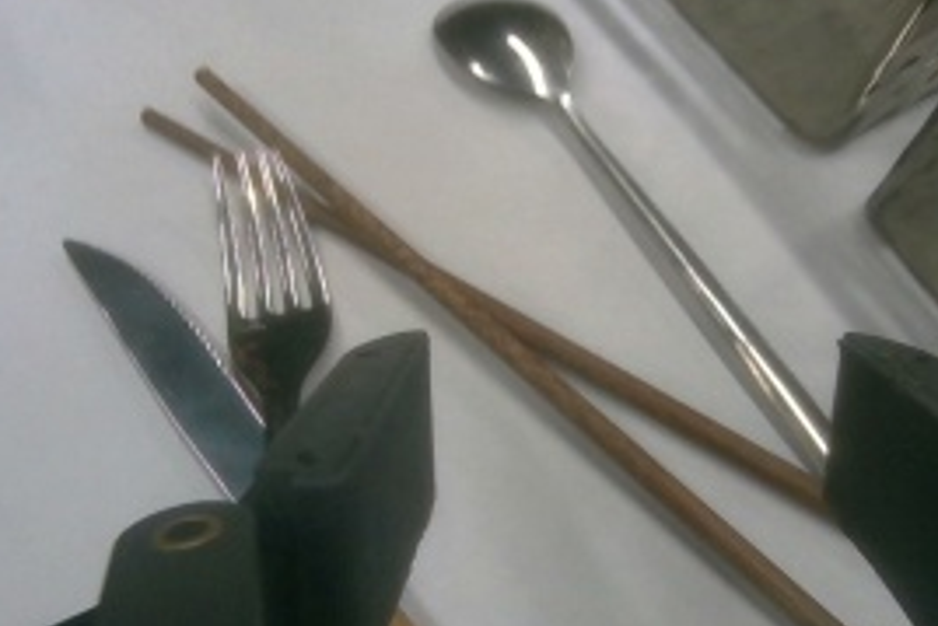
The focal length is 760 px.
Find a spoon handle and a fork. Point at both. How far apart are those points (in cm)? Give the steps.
Spoon handle: at (778, 393), depth ~ 18.9 cm
Fork: at (278, 299), depth ~ 18.5 cm
Gap in the image plane ~ 12.5 cm
Depth gap = 18.9 - 18.5 = 0.4 cm
Distance = sqrt(gap in the image plane**2 + depth gap**2) = sqrt(12.5**2 + 0.4**2) = 12.5 cm
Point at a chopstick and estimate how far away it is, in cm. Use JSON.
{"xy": [659, 480], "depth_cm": 17.2}
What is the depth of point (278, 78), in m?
0.22
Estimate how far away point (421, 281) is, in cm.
19.2
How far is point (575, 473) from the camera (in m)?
0.17
